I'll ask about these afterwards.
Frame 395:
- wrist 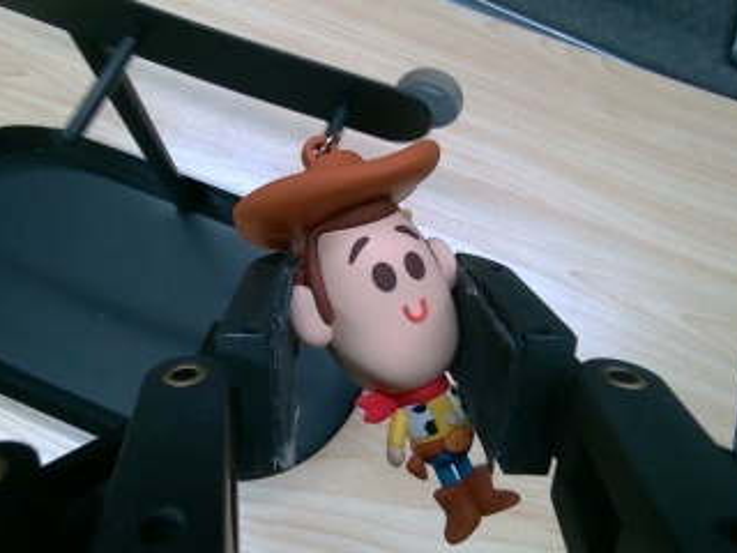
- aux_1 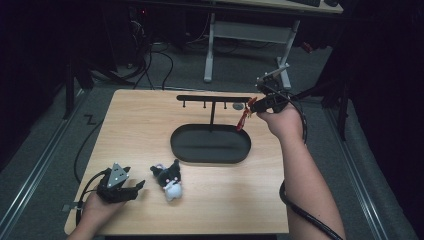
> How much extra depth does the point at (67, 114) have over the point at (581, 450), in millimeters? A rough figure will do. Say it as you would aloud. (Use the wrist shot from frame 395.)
Two hundred fifty-five millimetres.
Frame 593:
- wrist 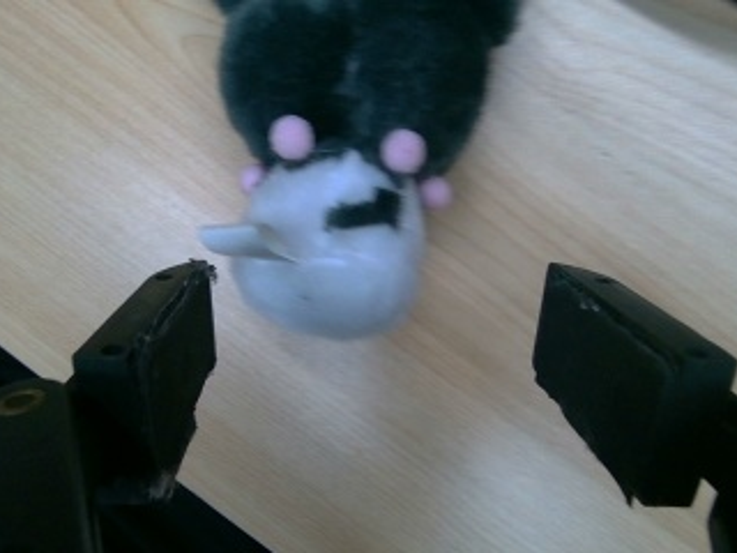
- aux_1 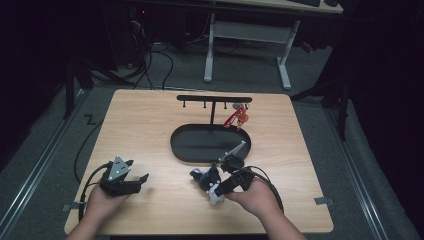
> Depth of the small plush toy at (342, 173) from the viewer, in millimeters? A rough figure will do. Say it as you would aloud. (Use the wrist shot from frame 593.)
One hundred twenty millimetres.
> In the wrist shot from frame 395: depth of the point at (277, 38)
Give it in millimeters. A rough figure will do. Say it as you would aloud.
Three hundred fifty-six millimetres.
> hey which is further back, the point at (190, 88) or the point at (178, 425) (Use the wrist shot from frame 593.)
The point at (190, 88).
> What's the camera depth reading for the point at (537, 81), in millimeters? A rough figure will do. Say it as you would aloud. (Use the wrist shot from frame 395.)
Three hundred seventy-two millimetres.
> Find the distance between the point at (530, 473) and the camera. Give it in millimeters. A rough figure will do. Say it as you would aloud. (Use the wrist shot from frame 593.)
One hundred sixty-eight millimetres.
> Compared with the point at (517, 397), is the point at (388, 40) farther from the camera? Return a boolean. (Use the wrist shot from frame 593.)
False
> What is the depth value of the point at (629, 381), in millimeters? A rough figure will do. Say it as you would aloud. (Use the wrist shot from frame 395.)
Seventy-four millimetres.
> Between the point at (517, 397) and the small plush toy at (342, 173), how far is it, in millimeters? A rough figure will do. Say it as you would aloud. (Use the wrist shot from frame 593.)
Ninety-six millimetres.
